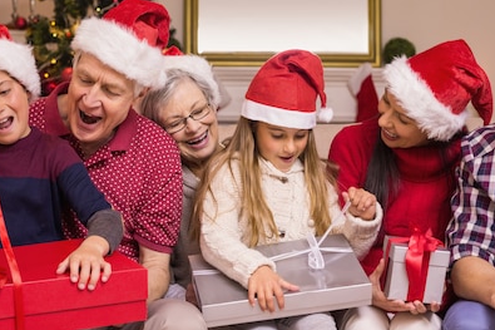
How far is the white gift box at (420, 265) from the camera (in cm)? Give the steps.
Opposite edges: (424, 234), (424, 304)
Actual size ≈ 16.3 cm
Size in pixels = 304 - 234 = 70 px
Focal length ≈ 880 px
Depth = focal length × actual size / size in pixels = 880 × 16.3 / 70 = 204.9 cm
